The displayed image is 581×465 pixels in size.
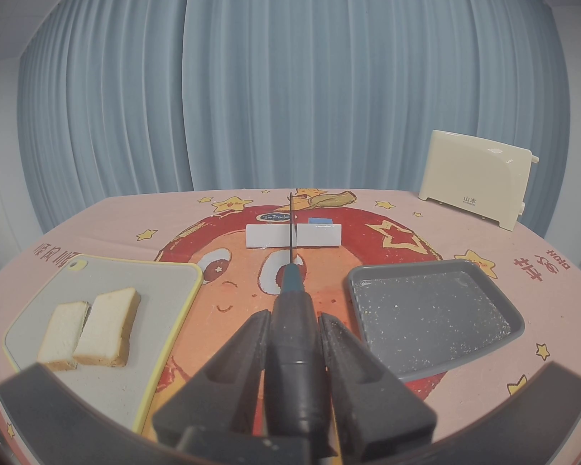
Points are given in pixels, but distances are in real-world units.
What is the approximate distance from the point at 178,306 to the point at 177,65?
1.13 m

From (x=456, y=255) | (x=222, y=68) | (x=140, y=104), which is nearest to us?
(x=456, y=255)

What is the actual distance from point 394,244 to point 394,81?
0.88 m

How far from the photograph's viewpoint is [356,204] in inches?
13.84

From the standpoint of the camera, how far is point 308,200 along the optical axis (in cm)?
37.4

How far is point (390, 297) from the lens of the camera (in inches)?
5.63

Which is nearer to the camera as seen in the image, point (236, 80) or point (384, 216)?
point (384, 216)

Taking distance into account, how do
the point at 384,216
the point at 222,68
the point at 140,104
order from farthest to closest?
1. the point at 140,104
2. the point at 222,68
3. the point at 384,216

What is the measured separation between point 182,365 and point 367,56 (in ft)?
3.62

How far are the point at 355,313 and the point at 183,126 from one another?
3.599 ft

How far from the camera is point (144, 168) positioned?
92.7 centimetres

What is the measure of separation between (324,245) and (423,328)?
13.7 centimetres

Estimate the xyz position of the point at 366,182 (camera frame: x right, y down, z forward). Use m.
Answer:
(0.400, -0.260, 0.910)

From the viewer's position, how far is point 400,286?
0.15 m

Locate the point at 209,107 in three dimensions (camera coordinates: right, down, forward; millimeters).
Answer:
(-409, -614, 767)

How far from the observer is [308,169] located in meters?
0.89

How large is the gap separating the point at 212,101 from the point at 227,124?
15.3cm

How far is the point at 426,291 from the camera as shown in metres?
0.14

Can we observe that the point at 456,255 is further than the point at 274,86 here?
No

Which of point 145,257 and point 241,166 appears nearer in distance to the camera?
point 145,257

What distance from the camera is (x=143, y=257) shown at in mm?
211

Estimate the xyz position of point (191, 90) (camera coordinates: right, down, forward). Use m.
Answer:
(-0.486, -0.675, 0.691)

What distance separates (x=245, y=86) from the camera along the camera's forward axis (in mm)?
736
